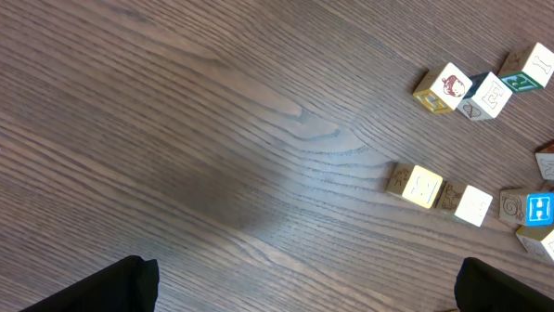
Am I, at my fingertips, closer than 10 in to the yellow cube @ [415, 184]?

yes

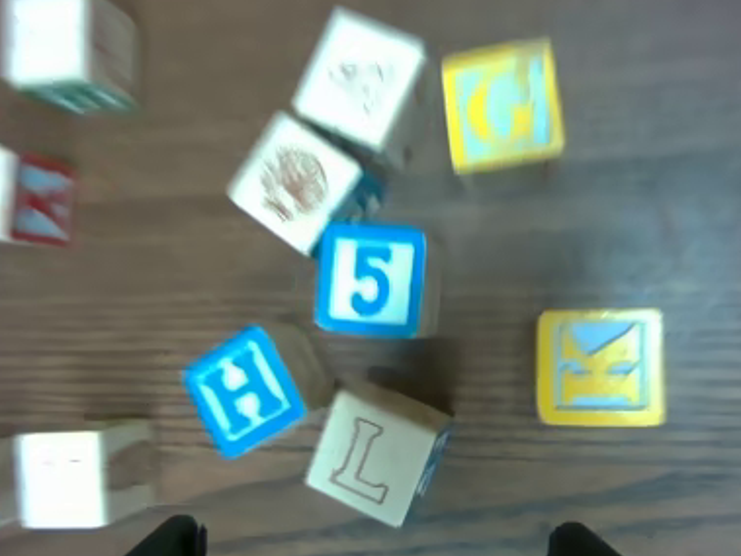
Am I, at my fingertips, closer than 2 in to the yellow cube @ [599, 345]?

no

